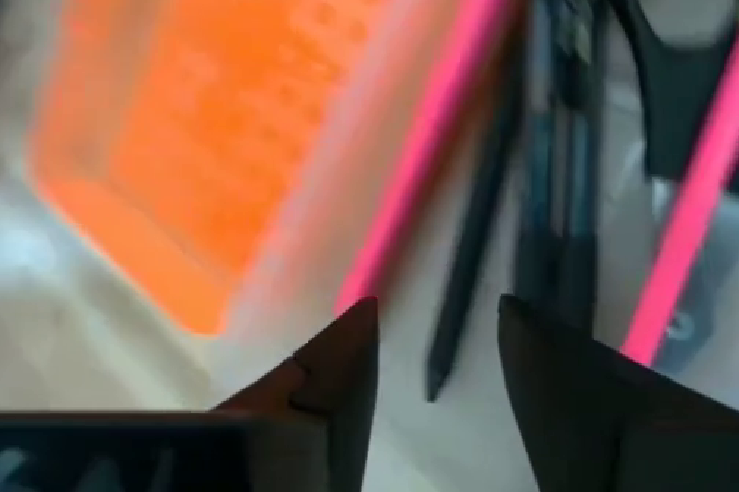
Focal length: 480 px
**how far forward along the tool axis is the black pen at [502, 135] relative to the finger tips
[A] 7.3cm
[B] 4.1cm
[C] 2.2cm**
[B]

**Which way, up or down in its own camera frame, should the end effector shift to point directly at the pink pencil at [421, 158]?
[A] up
[B] down**
[A]

**Which side of the fingers is the black pen at [502, 135] on, and how far over?
[A] 2.1cm right
[B] 2.1cm left**
[A]

**Along the approach direction, how far must the gripper still advance to reach the pink pencil at [421, 158]?
[A] 4.7cm
[B] 10.0cm**
[A]

**In the left-right direction, how far is the pink pencil at [421, 158] from the fingers? Use cm.**
0.2cm left

